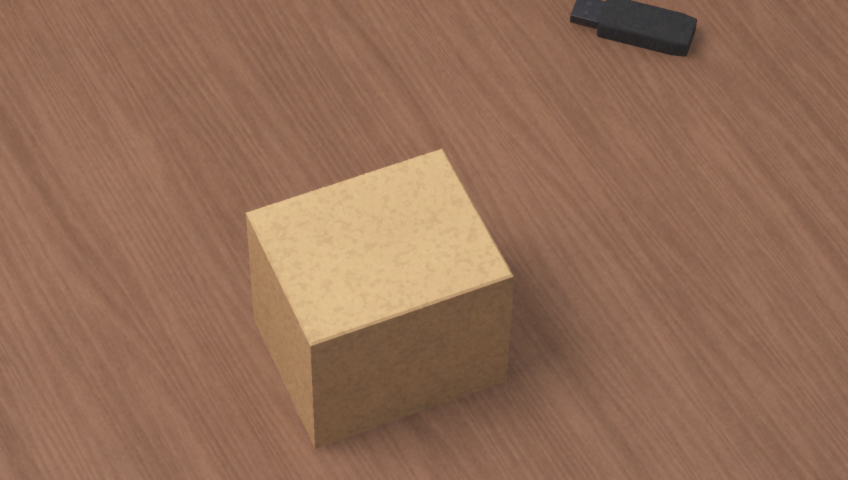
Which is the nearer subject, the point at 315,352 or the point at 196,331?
the point at 315,352

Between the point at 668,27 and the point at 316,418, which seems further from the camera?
the point at 668,27

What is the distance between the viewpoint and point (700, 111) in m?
0.973

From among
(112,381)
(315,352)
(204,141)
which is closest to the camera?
(315,352)

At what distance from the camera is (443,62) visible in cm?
98.7

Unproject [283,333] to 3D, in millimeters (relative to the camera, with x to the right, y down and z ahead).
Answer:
(-49, 33, 863)

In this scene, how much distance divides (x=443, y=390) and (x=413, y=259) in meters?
0.060

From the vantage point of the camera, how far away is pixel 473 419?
88.5cm

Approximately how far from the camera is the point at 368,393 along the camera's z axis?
0.862m

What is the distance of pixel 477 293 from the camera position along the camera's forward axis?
84.2 centimetres

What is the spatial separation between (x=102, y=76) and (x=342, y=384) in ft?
0.657

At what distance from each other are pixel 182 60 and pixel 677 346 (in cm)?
23.4

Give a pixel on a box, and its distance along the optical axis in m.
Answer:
[380,296], 0.836 m

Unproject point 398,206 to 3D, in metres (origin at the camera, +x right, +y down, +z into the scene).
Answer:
(-0.009, -0.012, 0.860)

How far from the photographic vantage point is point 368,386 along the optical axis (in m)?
0.859

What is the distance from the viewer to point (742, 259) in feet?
3.050

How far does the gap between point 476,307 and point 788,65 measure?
211mm

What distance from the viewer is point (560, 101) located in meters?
0.976
